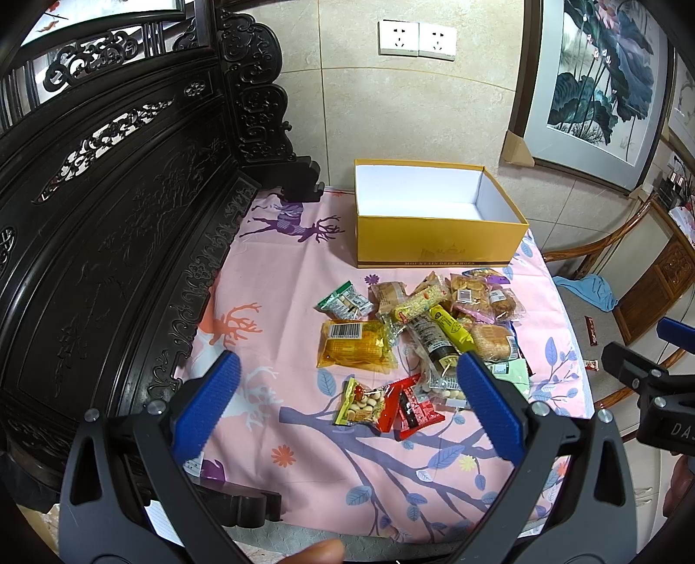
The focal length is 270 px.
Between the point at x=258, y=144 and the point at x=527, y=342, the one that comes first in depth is the point at x=527, y=342.
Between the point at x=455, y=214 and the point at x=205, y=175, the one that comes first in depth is the point at x=205, y=175.
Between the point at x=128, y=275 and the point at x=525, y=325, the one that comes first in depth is the point at x=128, y=275.
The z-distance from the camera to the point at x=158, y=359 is 28.8 cm.
